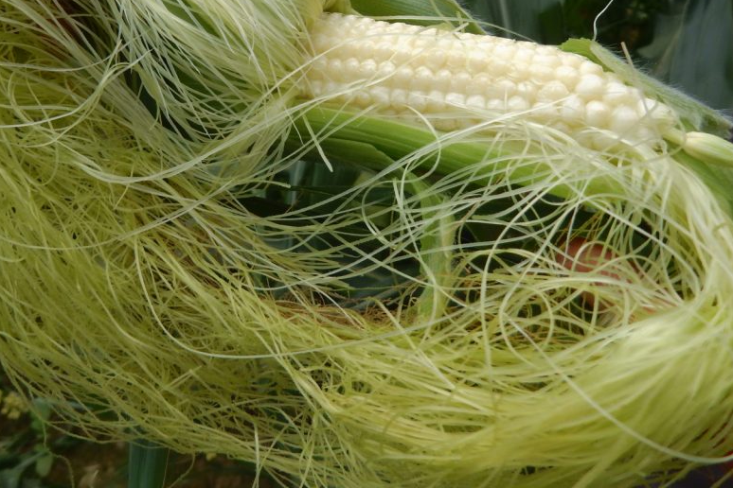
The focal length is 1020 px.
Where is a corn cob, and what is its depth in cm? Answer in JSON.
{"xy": [477, 80], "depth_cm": 33.4}
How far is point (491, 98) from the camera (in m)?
0.334
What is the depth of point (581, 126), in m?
0.325
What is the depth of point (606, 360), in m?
0.297
